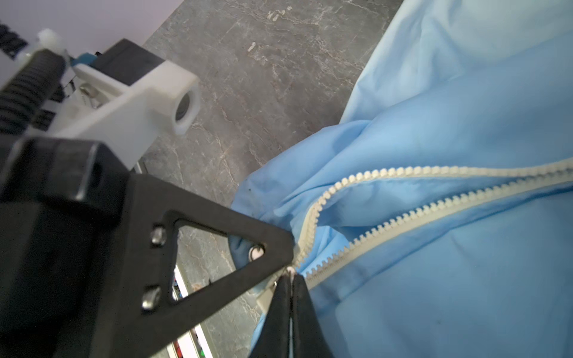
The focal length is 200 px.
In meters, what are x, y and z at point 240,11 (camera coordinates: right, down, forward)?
(-0.072, -0.221, 0.294)

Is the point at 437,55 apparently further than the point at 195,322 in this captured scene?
Yes

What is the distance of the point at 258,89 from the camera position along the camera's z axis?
0.265 m

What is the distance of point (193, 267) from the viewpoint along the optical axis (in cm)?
25.5

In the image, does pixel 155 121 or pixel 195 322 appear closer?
pixel 195 322

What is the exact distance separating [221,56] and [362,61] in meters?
0.197

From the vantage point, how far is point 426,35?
0.189 meters

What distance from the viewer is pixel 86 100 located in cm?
9.8

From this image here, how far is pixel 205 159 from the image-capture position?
0.899ft

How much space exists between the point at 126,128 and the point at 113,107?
11 millimetres

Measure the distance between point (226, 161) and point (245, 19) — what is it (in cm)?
19.5

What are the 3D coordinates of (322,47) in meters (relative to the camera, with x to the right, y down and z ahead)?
(0.041, -0.143, 0.247)

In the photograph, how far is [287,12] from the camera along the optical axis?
0.269 m

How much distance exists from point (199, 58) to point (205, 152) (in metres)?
0.141

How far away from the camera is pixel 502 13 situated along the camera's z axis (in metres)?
0.166

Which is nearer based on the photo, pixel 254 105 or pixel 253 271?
pixel 253 271

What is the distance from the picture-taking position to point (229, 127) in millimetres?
270
